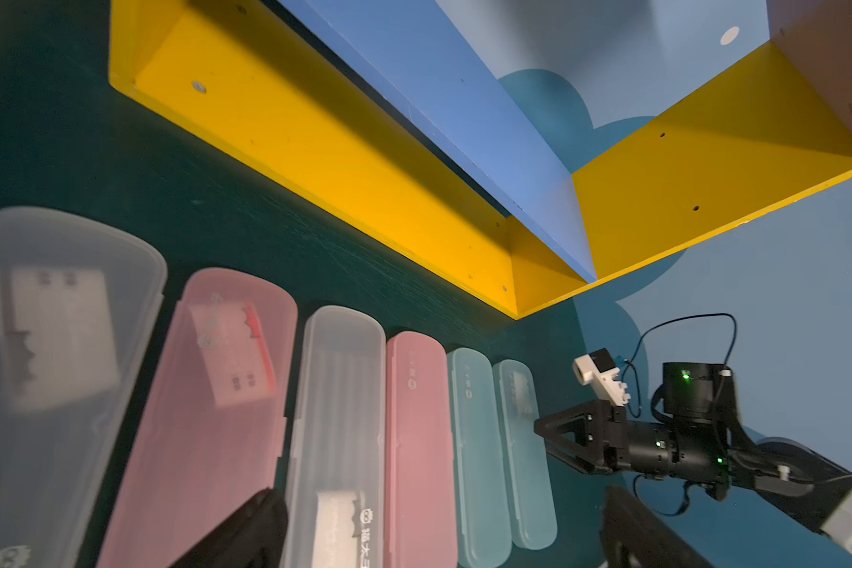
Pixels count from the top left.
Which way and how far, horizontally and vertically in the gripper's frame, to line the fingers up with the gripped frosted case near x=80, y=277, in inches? Shift 8.2in to the left and 0.9in up.
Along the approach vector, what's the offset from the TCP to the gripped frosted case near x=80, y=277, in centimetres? About 11.0cm.
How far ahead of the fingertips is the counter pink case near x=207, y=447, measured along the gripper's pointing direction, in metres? 0.079m forward.
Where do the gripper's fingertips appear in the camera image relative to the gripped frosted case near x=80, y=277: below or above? The gripper's fingertips appear below the gripped frosted case near x=80, y=277 in the camera image.
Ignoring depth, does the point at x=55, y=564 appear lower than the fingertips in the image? Yes.
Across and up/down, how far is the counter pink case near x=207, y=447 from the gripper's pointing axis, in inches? It's 5.8in to the left and 2.8in down in the gripper's frame.
